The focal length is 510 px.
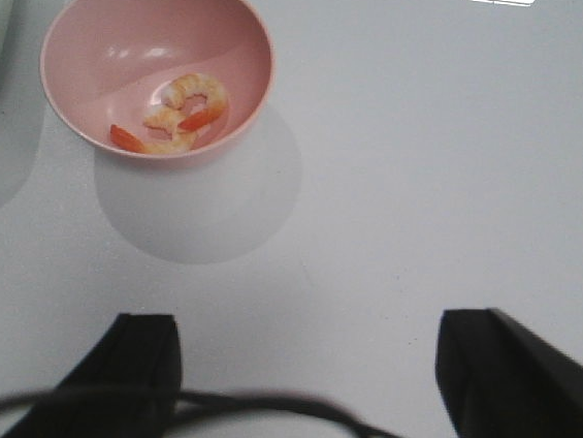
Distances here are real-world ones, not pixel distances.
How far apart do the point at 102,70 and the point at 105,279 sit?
136 millimetres

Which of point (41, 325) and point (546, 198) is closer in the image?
point (41, 325)

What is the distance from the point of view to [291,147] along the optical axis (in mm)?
357

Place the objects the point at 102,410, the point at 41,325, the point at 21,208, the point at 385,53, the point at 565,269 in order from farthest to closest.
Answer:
the point at 385,53, the point at 565,269, the point at 21,208, the point at 41,325, the point at 102,410

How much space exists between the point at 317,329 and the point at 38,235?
18.1 cm

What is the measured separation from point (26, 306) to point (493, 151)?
32.7 centimetres

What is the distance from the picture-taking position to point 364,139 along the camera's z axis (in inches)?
14.39

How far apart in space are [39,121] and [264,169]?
154 mm

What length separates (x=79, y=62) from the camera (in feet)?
1.05

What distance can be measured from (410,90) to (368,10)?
0.261 feet

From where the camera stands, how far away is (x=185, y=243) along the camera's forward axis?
324mm

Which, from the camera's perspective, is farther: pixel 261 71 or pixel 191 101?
pixel 191 101

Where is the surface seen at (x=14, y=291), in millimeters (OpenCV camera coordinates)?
(-162, 43, 304)

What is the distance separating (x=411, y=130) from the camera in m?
0.37

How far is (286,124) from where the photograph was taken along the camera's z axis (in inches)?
14.30

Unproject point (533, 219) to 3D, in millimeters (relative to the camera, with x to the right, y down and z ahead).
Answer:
(169, 0, 355)

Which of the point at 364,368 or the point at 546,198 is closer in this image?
the point at 364,368

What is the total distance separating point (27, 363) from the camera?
29.0 centimetres

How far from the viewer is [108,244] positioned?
0.32m

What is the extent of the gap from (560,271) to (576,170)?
0.08 meters

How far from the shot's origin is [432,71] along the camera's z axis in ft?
1.29

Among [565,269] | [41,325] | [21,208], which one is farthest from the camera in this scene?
[565,269]

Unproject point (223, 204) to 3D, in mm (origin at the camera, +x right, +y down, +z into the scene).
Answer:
(-45, -10, 336)
